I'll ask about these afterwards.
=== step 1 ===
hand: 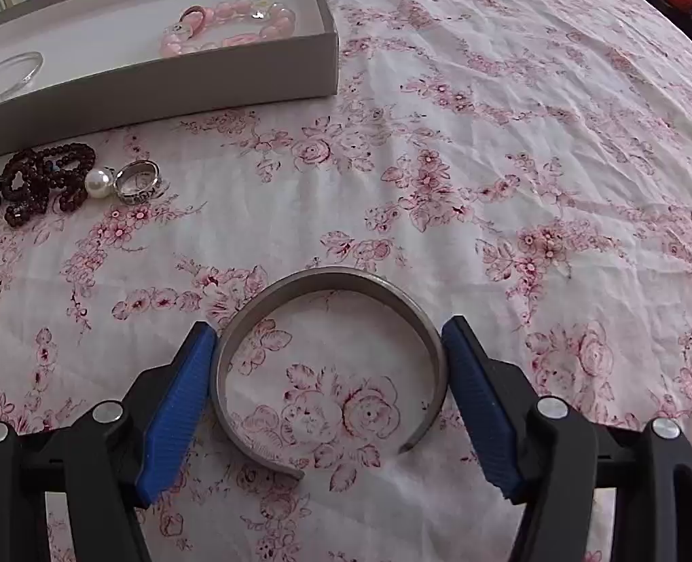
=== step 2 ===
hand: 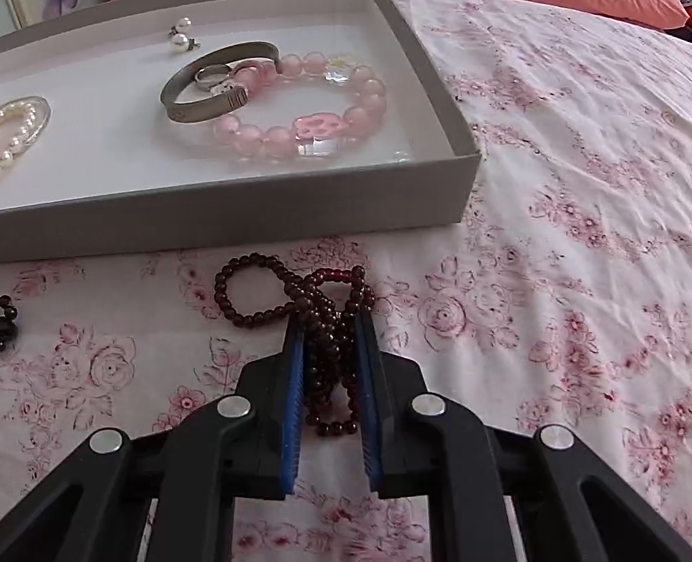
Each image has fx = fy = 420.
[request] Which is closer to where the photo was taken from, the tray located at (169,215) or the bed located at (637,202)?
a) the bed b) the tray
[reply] b
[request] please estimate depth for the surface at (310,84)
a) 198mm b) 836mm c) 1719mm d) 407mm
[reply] a
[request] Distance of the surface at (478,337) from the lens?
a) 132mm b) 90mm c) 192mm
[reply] a
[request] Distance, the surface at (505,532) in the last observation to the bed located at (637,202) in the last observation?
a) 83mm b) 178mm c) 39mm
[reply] b
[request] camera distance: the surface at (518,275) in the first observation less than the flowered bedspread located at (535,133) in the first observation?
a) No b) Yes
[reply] b
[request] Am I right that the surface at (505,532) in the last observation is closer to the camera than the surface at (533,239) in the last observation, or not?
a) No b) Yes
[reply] b
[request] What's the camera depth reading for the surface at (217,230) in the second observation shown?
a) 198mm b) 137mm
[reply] b
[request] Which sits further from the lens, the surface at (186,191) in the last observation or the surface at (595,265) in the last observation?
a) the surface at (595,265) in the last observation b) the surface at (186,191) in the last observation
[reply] a
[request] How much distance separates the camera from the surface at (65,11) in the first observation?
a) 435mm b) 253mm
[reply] b
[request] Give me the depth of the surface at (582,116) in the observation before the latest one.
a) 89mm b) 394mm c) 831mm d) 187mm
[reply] d
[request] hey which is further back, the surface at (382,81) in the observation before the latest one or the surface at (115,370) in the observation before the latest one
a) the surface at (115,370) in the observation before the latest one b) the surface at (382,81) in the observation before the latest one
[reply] b
